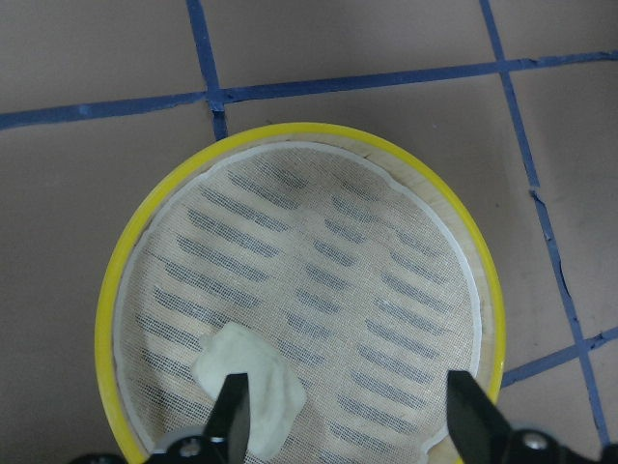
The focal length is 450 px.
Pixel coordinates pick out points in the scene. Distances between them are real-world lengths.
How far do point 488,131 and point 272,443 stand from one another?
0.916 ft

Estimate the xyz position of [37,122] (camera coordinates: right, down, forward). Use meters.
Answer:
(-0.159, -0.065, 0.259)

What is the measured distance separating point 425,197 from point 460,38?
169 mm

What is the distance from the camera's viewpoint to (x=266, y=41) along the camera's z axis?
0.31 m

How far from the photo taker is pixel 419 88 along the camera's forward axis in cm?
34.4

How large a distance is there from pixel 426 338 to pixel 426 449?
6.6cm

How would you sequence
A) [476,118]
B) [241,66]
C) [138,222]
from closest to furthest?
[138,222] < [241,66] < [476,118]

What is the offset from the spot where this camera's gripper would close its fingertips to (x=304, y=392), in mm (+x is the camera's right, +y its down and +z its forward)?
(-16, 34, 98)

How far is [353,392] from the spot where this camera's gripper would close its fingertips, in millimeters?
114

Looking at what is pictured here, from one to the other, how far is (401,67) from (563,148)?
0.16 m

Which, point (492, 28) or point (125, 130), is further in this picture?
point (492, 28)

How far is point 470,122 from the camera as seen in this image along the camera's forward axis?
1.163 ft

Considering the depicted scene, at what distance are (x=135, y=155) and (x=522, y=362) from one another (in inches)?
12.26

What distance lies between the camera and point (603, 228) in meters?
0.38

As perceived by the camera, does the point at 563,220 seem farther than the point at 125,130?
Yes

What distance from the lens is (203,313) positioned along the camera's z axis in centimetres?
24.7

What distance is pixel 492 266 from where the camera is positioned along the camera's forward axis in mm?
265

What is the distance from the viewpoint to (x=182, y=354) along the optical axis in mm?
238

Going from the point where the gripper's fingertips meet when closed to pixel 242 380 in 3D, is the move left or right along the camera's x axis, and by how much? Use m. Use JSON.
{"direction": "left", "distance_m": 0.035}

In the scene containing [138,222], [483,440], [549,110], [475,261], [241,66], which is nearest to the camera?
[483,440]

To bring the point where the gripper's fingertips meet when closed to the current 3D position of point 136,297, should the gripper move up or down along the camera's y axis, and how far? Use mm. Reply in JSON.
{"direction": "up", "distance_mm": 25}

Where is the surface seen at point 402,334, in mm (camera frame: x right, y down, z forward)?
(57, 63, 281)

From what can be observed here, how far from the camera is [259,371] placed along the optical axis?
0.24 metres

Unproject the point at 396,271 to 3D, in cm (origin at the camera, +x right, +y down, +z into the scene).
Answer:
(5.4, 2.4, 28.6)

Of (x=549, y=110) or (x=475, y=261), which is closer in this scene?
(x=475, y=261)

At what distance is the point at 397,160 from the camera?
266mm

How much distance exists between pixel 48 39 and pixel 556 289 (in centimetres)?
39.9
